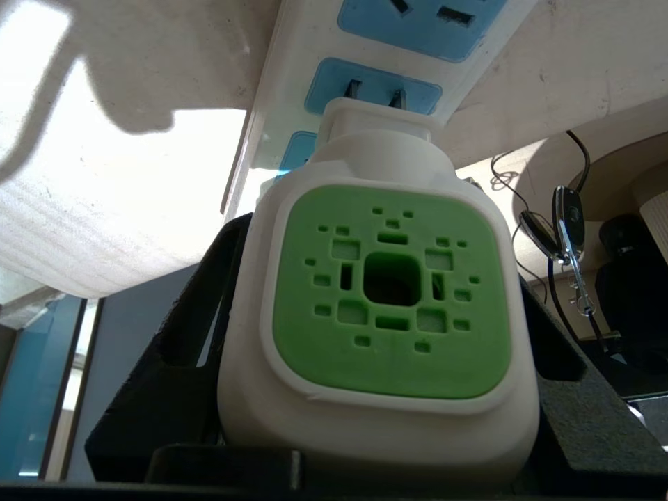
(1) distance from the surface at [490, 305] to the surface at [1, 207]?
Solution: ~0.26 m
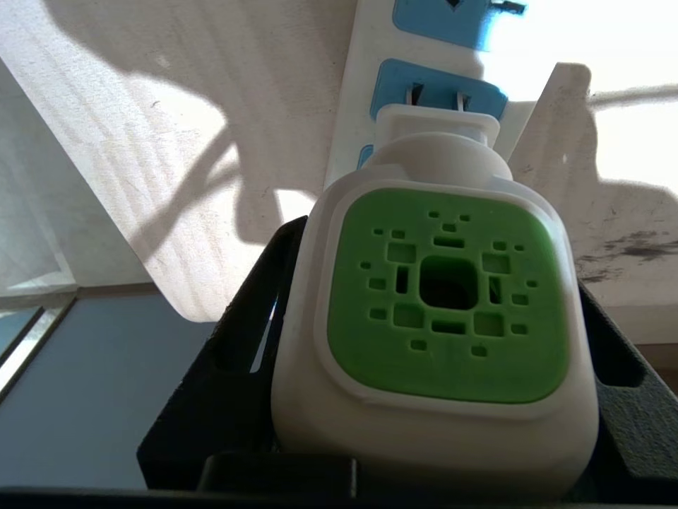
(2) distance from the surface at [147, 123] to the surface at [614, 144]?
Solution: ~0.19 m
